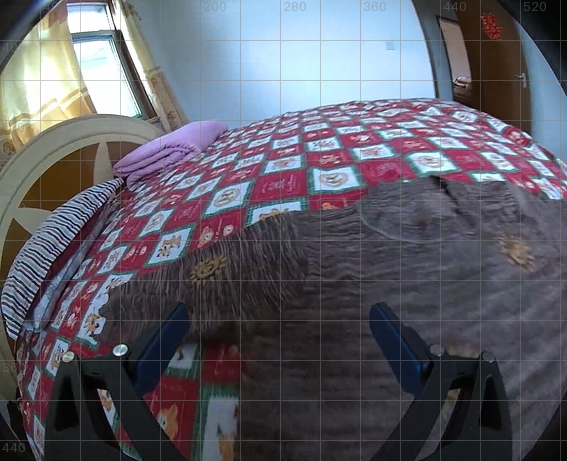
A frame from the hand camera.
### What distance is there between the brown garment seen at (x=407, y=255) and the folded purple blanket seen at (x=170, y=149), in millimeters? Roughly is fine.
936

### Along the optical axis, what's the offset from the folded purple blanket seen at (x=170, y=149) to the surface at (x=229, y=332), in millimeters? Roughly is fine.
-611

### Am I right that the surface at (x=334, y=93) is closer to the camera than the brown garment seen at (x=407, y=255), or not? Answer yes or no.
No

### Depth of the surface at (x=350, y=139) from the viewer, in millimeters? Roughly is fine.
480

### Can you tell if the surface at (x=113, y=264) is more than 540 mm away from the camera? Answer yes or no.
No

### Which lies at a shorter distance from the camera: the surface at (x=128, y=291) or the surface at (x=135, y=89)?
surface at (x=128, y=291)

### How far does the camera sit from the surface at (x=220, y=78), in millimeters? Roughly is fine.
1507

